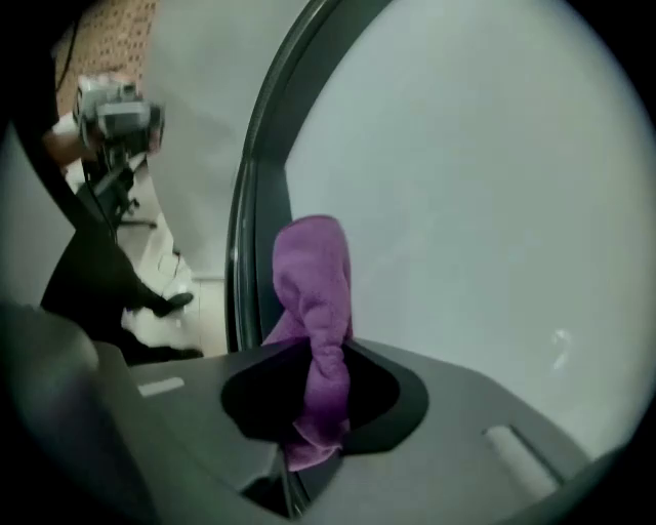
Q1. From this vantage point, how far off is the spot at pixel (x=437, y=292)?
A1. About 6.6 cm from the camera.

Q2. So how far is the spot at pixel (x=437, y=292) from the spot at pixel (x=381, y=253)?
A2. 4.0 cm

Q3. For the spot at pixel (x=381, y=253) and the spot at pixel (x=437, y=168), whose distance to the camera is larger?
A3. The spot at pixel (x=381, y=253) is the more distant one.

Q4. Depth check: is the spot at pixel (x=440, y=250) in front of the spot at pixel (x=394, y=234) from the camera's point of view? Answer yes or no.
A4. Yes

